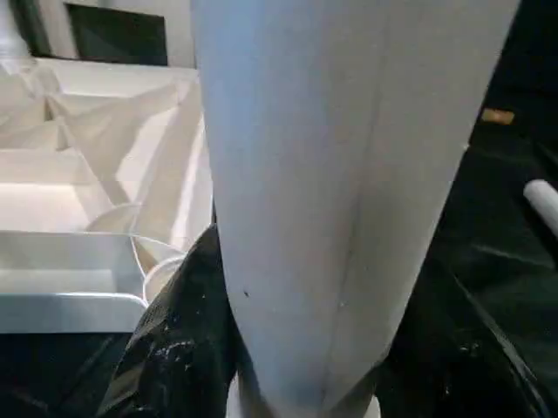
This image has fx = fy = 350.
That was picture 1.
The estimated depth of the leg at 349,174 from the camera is 48 millimetres.
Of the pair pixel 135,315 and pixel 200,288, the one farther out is pixel 135,315.
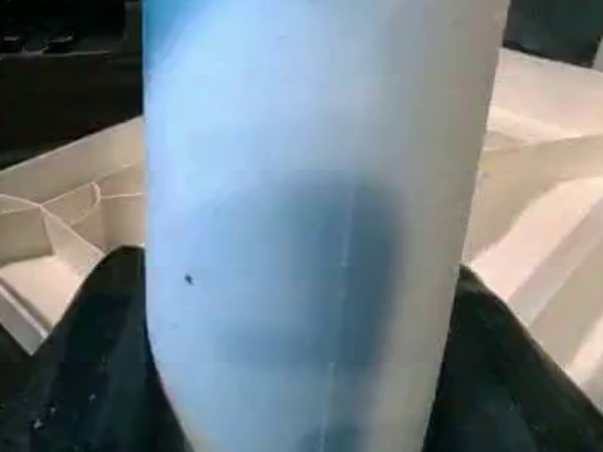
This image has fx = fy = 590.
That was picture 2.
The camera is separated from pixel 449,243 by 70 millimetres.
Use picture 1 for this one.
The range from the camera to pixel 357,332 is 66 millimetres.
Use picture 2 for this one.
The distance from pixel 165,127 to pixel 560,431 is 54 millimetres.
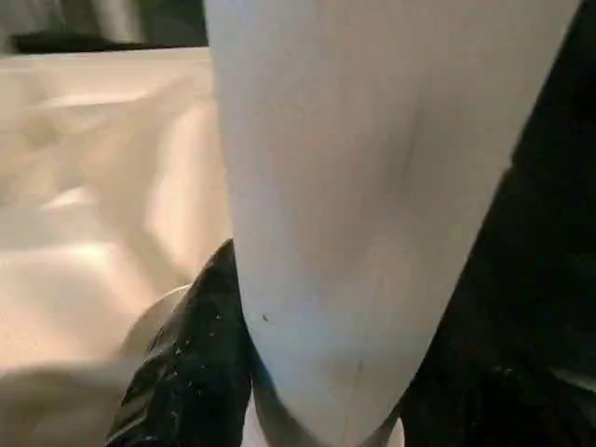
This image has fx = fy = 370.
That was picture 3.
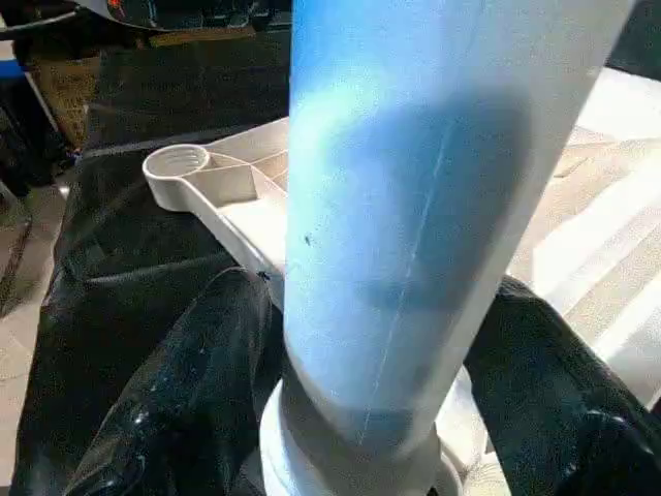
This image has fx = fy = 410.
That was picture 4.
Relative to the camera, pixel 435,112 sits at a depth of 44 millimetres.
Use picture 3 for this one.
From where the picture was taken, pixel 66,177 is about 267 millimetres away.
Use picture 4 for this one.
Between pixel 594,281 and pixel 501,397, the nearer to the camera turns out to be pixel 501,397.
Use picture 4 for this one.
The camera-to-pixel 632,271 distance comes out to 256 millimetres.
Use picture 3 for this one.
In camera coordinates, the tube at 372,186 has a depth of 49 millimetres.
